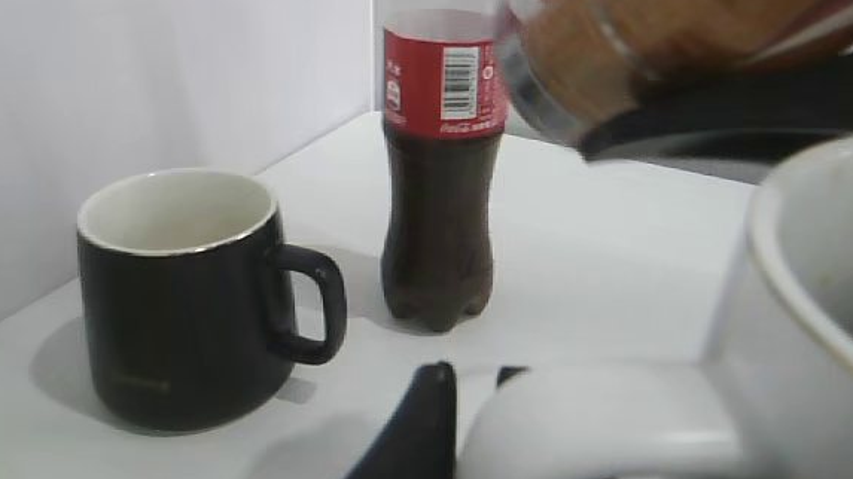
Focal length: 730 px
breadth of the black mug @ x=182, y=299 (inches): 4.2
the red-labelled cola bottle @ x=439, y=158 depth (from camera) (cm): 35.1
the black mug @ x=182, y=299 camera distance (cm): 29.5
